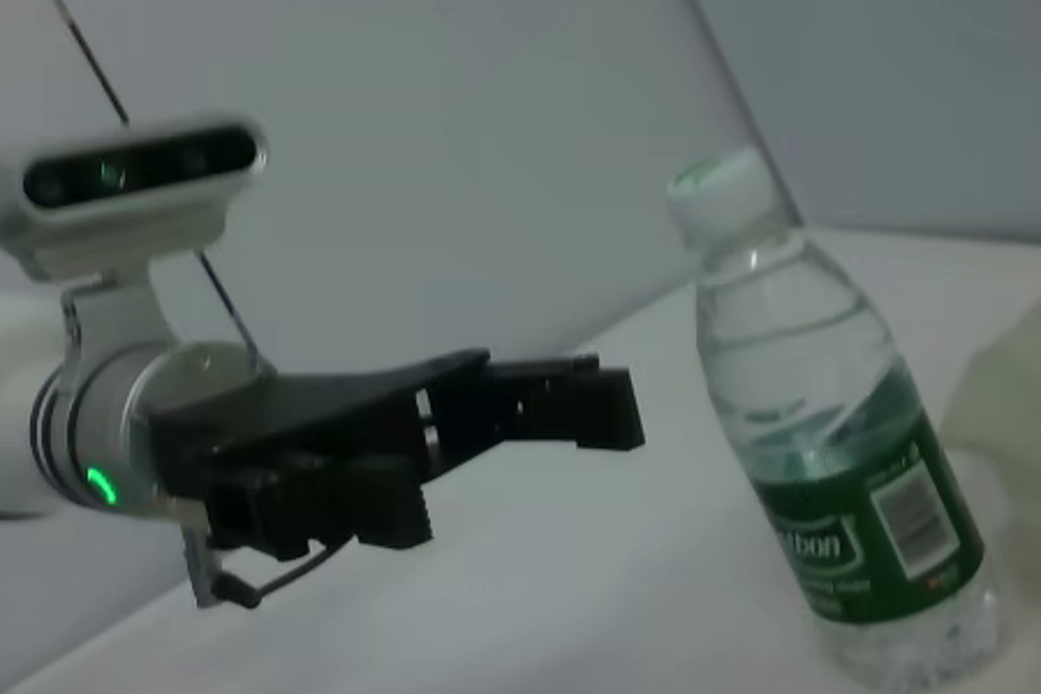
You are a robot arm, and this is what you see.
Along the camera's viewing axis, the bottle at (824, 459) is 42 cm out.
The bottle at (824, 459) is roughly 6 cm across.
